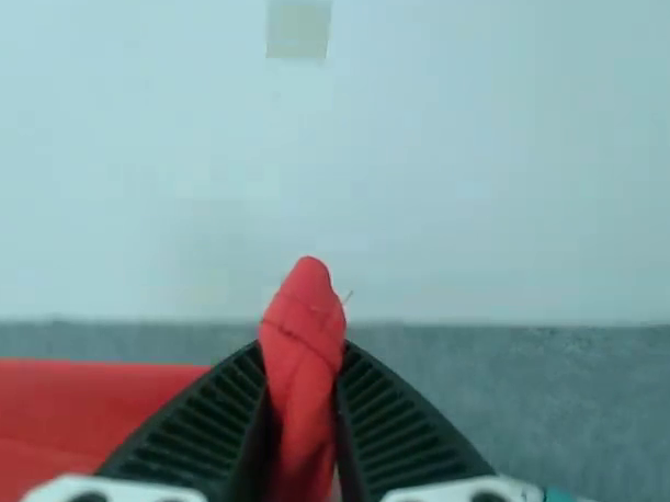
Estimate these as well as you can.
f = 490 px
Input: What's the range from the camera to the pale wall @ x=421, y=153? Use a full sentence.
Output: The pale wall @ x=421, y=153 is at a depth of 525 mm.
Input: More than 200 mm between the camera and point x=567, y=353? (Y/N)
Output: Y
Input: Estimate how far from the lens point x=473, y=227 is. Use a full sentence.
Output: The estimated depth of point x=473, y=227 from the camera is 579 mm.
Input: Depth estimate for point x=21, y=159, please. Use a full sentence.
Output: Relative to the camera, point x=21, y=159 sits at a depth of 525 mm.
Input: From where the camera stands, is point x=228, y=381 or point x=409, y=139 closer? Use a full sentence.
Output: Looking at point x=228, y=381 and point x=409, y=139, what sits nearer the lens is point x=228, y=381.
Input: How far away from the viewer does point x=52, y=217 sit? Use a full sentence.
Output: In this image, the depth of point x=52, y=217 is roughly 569 mm.
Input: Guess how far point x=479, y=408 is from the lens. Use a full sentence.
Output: In camera coordinates, point x=479, y=408 has a depth of 507 mm.
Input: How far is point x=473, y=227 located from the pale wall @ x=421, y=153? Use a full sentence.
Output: As the crow flies, point x=473, y=227 to the pale wall @ x=421, y=153 is 116 mm.
